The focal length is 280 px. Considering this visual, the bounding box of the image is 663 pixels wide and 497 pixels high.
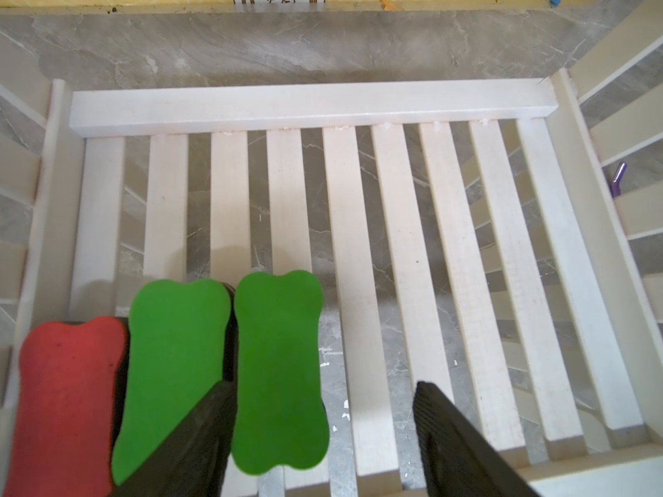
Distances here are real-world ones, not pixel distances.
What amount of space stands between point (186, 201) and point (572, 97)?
0.752ft

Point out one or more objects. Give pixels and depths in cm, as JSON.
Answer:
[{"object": "red eraser", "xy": [66, 387], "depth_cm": 9.8}]

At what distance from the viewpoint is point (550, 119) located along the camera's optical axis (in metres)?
0.177

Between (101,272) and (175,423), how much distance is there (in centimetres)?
7.5

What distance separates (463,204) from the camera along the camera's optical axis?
6.26 inches

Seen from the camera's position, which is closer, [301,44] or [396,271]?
[396,271]

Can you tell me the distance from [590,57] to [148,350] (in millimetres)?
269

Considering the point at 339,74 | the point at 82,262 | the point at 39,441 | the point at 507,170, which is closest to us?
the point at 39,441

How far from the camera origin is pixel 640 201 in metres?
0.146

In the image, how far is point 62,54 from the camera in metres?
0.288

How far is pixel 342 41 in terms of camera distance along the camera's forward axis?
34.1 centimetres

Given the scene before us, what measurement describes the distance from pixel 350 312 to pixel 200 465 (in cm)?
8.0

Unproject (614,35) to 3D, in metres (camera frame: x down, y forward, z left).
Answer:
(-0.107, 0.152, -0.152)

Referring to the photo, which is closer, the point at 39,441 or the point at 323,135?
the point at 39,441

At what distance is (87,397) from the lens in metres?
0.099

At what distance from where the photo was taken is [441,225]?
0.154m

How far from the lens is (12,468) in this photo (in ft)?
0.298

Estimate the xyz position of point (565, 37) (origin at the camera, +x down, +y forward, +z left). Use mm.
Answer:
(-272, 387, -322)
